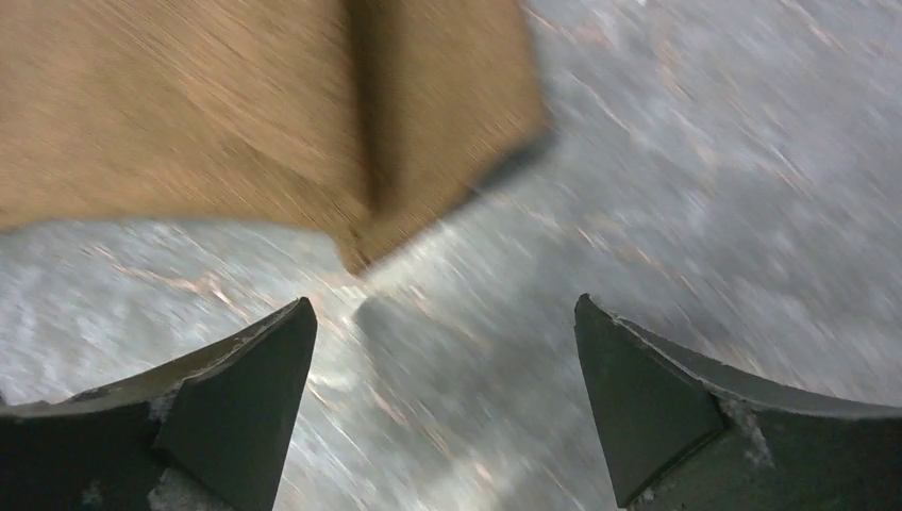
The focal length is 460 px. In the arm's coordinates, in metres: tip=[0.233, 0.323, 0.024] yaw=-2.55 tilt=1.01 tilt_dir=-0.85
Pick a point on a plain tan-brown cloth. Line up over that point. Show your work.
Plain tan-brown cloth: at (320, 114)
Spot straight below the gripper: (452, 308)
Gap right in the picture ≈ -0.037 m
Gap up in the picture ≈ 0.061 m
Picture right, in the arm's axes = (cos(yaw), sin(yaw)) = (cos(-2.55), sin(-2.55)) = (-0.830, -0.558)
Picture up, in the arm's axes = (-sin(yaw), cos(yaw)) = (0.558, -0.830)
Move = gap right * picture right + gap up * picture up = -0.037 * (-0.830, -0.558) + 0.061 * (0.558, -0.830) = (0.065, -0.030) m
New position = tip + move = (0.233, 0.323) + (0.065, -0.030) = (0.298, 0.293) m
Length of the move = sqrt(0.065^2 + (-0.030)^2) = 0.072 m
Lined up to begin with (within 0.02 m)? 0.072 >= 0.02, so no
